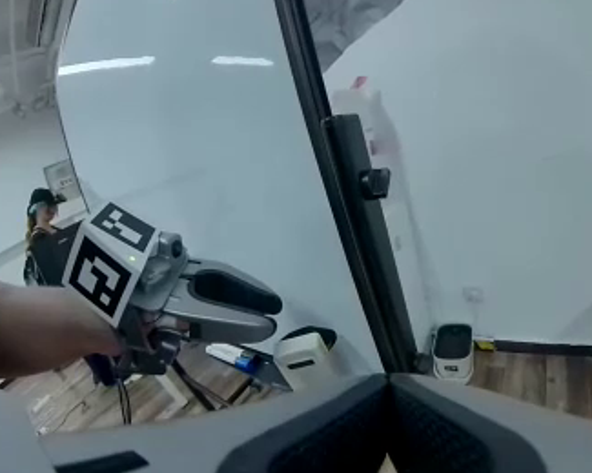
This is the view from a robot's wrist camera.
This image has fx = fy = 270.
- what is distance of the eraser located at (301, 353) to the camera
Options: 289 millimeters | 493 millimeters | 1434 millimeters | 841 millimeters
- 289 millimeters
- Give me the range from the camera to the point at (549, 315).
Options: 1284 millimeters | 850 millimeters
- 850 millimeters
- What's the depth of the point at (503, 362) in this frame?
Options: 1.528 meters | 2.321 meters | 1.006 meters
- 1.006 meters
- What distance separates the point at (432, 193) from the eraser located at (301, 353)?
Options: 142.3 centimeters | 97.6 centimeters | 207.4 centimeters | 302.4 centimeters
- 97.6 centimeters
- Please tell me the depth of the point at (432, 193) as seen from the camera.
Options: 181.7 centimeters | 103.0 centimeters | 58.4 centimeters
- 103.0 centimeters
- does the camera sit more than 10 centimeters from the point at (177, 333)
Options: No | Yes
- Yes
